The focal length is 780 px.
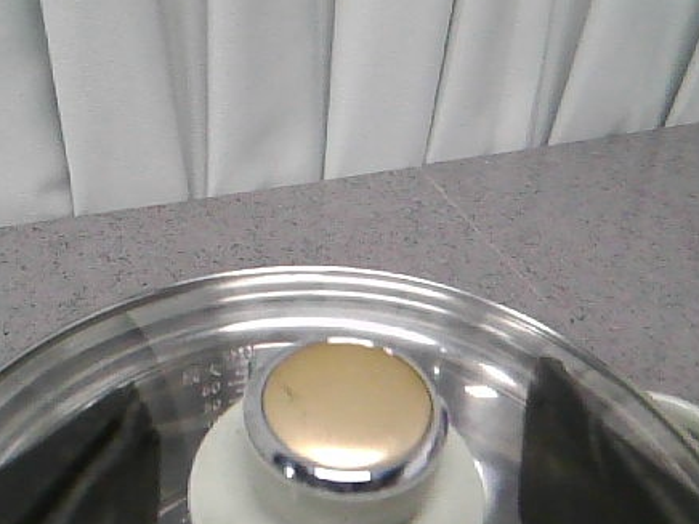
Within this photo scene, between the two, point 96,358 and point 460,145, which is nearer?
point 96,358

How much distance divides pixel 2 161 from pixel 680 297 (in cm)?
46.1

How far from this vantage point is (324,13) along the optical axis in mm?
559

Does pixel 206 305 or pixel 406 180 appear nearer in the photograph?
pixel 206 305

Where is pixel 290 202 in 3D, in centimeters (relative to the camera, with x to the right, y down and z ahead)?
(-4.4, -4.5, 59.8)

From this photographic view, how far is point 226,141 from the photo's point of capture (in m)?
0.575

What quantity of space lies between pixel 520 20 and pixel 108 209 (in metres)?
0.346

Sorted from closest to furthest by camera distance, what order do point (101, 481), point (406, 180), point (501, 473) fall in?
1. point (101, 481)
2. point (501, 473)
3. point (406, 180)

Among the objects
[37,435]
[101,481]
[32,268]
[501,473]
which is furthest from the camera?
[32,268]

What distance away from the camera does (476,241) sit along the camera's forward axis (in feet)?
1.894

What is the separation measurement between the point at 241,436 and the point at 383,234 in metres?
0.391

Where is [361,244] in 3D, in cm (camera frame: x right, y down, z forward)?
(0.9, -1.3, 56.1)

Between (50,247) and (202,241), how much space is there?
99mm

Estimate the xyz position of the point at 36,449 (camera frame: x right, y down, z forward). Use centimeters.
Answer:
(-3.5, 2.1, 8.9)

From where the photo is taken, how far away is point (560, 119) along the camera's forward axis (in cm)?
70.2

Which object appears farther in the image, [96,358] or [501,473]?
[501,473]

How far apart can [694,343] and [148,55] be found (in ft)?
1.293

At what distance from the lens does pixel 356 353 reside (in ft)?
0.602

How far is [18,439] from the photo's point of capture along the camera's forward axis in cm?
23.6

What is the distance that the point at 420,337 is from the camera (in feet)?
0.950

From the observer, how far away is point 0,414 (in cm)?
23.7

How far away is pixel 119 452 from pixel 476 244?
49.5cm

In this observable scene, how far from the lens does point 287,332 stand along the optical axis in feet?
0.956
